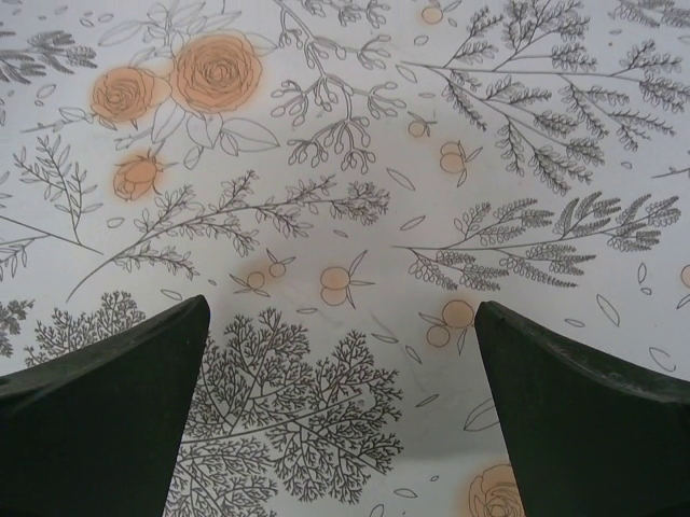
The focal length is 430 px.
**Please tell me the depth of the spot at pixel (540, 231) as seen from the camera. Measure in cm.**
16 centimetres.

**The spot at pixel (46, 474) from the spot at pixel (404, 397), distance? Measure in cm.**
11 centimetres.

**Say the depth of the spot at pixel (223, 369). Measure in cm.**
16 centimetres.

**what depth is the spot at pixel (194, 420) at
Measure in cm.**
15 centimetres.

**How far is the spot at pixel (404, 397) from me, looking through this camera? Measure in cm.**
15 centimetres.

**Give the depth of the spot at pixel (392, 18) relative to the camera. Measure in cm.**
18 centimetres.

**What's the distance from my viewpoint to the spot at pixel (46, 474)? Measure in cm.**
7 centimetres.

